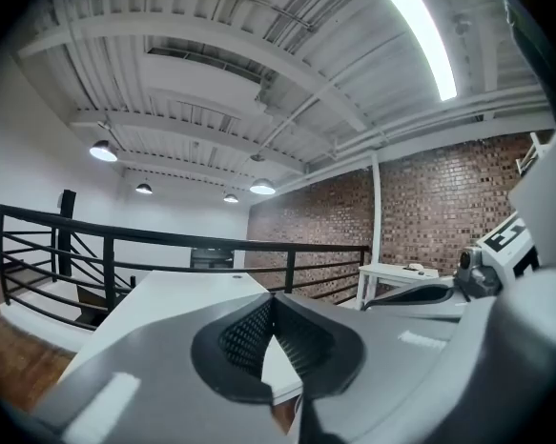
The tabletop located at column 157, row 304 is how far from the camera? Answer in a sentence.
The distance between the lens and the tabletop located at column 157, row 304 is 0.36 metres.
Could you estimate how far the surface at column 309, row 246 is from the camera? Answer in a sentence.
The range from the camera to the surface at column 309, row 246 is 1.42 metres.
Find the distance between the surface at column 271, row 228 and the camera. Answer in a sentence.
The camera sees the surface at column 271, row 228 at a depth of 4.86 metres.
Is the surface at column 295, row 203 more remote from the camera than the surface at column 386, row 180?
Yes
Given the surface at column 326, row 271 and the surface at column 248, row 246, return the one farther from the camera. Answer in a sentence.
Between the surface at column 326, row 271 and the surface at column 248, row 246, the more distant from the lens is the surface at column 326, row 271.
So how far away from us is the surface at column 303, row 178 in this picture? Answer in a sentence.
The camera is separated from the surface at column 303, row 178 by 3.56 metres.
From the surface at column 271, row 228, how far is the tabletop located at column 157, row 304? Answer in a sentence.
A straight line from the surface at column 271, row 228 to the tabletop located at column 157, row 304 would be 4.50 metres long.
